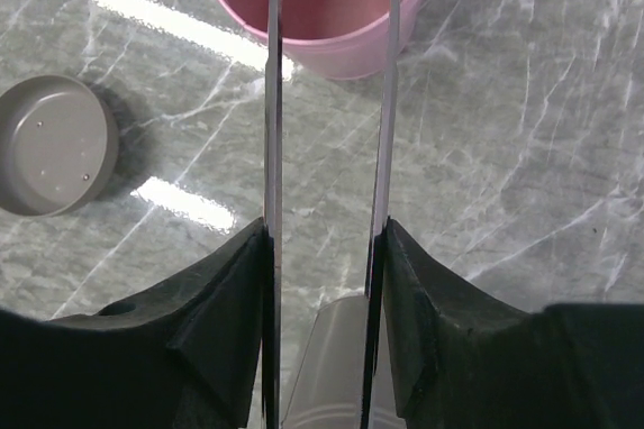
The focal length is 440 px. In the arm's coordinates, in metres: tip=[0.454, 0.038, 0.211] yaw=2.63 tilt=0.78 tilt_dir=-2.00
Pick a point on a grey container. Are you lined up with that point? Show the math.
Grey container: at (46, 144)
Where the gripper would land if it went straight down: (358, 171)
Offset right in the picture: about -0.256 m
Offset up in the picture: about 0.020 m
Picture right, in the arm's axes = (cos(yaw), sin(yaw)) = (cos(2.63), sin(2.63)) = (-0.872, 0.490)
Picture up, in the arm's axes = (-sin(yaw), cos(yaw)) = (-0.490, -0.872)
Move = offset right * picture right + offset up * picture up = -0.256 * (-0.872, 0.490) + 0.020 * (-0.490, -0.872) = (0.213, -0.143) m
Goal = tip + move = (0.454, 0.038) + (0.213, -0.143) = (0.667, -0.105) m
Distance to move = sqrt(0.213^2 + (-0.143)^2) = 0.257 m
Lined up (within 0.02 m)? 0.257 >= 0.02, so no
